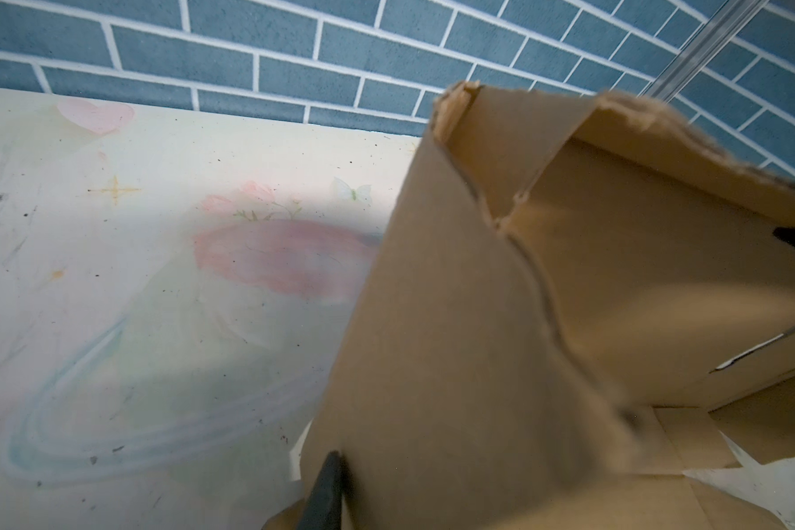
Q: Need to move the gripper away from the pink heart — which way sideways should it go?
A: right
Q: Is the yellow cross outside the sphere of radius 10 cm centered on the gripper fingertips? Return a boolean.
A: True
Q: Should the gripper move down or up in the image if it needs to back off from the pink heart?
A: down
